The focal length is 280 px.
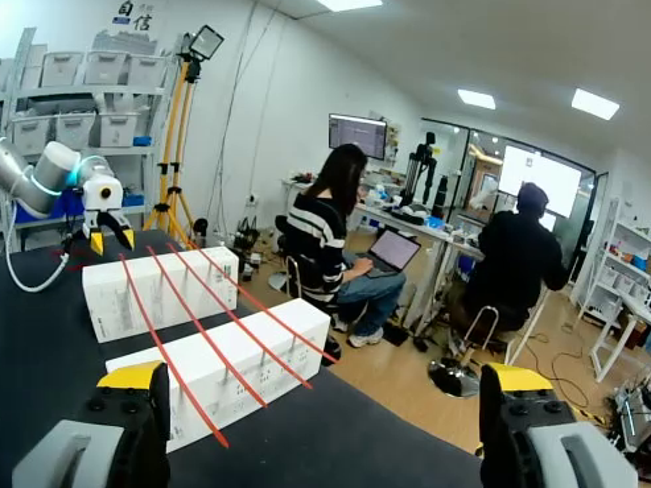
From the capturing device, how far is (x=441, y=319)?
2.133 m

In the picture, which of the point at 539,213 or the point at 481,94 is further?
the point at 481,94

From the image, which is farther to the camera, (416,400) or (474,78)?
(474,78)

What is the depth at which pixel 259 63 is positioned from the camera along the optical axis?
244.4 cm

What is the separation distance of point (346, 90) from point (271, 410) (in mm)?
4034

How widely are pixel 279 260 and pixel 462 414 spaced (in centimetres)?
208.2

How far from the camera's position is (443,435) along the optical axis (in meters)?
1.037

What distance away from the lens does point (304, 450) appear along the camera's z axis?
0.264 m

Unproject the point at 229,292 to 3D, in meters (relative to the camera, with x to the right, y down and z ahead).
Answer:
(-0.177, 0.088, 0.486)

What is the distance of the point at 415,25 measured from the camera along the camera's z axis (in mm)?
2125

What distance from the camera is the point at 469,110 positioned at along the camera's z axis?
444.8 cm

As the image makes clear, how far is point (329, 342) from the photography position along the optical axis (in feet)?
5.306

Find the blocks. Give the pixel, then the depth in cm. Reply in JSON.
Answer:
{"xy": [219, 367], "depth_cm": 23.9}

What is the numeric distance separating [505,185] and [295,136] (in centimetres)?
240.4

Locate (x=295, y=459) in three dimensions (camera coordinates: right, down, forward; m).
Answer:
(-0.035, 0.248, 0.249)

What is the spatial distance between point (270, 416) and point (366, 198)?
6.078ft

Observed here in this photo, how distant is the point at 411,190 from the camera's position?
12.615ft

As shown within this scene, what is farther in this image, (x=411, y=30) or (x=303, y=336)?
(x=411, y=30)
